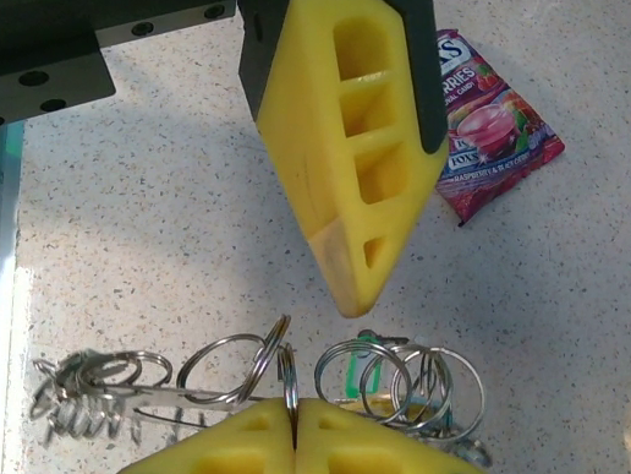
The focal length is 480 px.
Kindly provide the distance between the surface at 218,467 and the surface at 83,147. about 34.5 centimetres
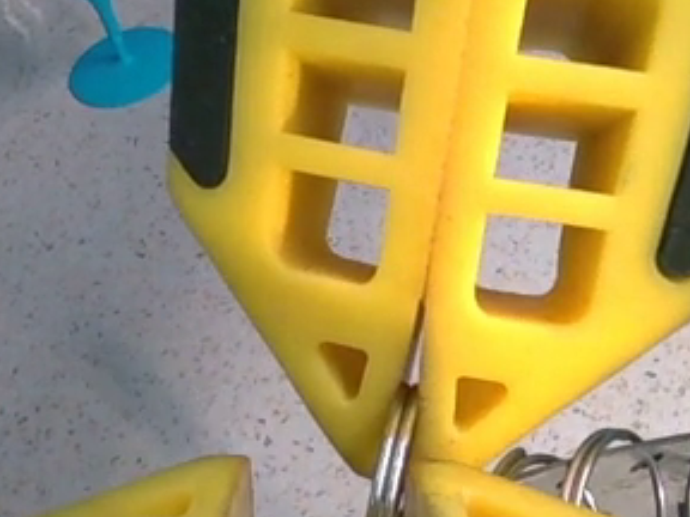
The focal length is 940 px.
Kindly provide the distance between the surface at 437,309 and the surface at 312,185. about 1.8 centimetres
